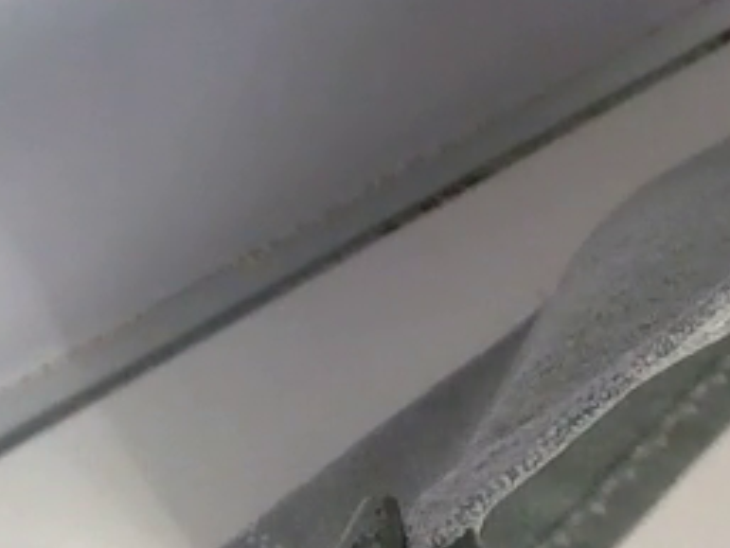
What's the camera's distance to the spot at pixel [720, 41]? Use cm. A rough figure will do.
Approximately 63 centimetres.
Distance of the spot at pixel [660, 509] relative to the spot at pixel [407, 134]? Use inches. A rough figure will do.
Approximately 9 inches.
